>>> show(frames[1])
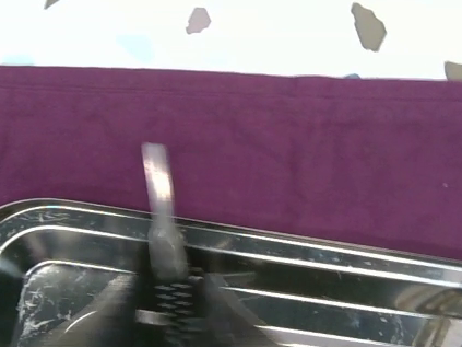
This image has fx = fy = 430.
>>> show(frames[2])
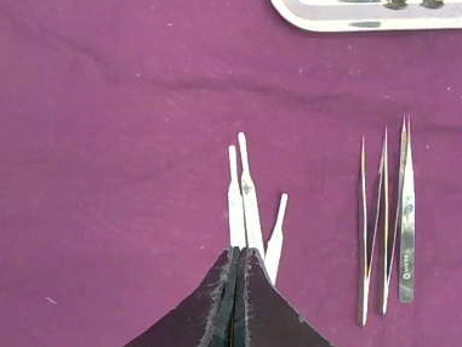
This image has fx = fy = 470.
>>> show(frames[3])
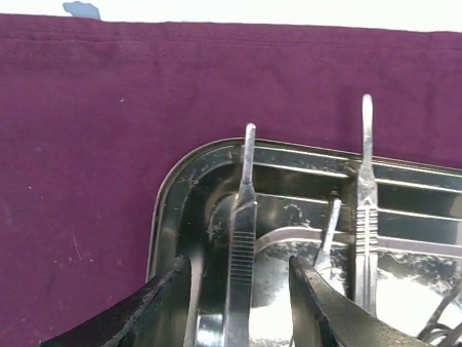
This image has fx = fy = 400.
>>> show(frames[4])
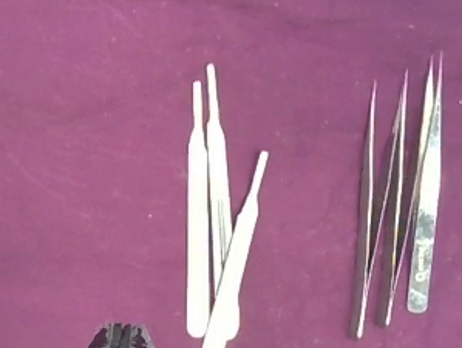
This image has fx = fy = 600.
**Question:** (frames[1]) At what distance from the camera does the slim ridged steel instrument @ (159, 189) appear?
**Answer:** 147 millimeters

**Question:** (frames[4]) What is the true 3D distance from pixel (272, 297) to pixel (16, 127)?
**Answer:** 152 millimeters

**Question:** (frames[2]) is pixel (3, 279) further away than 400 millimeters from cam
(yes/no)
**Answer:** No

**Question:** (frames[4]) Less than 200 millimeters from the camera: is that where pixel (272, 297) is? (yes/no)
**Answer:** No

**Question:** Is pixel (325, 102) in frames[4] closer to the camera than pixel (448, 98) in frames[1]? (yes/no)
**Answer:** No

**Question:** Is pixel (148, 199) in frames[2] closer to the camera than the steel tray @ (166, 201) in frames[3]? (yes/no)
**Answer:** No

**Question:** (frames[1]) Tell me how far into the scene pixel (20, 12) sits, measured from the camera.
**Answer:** 152 millimeters

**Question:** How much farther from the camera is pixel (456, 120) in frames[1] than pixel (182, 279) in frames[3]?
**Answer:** 42 millimeters

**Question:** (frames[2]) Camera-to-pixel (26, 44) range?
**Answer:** 301 millimeters

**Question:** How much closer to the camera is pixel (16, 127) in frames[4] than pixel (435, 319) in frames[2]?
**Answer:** 57 millimeters

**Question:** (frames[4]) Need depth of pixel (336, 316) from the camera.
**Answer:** 317 millimeters

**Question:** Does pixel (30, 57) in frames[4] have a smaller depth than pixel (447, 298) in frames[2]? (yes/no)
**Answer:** Yes

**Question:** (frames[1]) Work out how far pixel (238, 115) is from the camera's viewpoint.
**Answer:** 156 millimeters

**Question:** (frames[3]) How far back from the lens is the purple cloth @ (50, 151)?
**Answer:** 166 millimeters

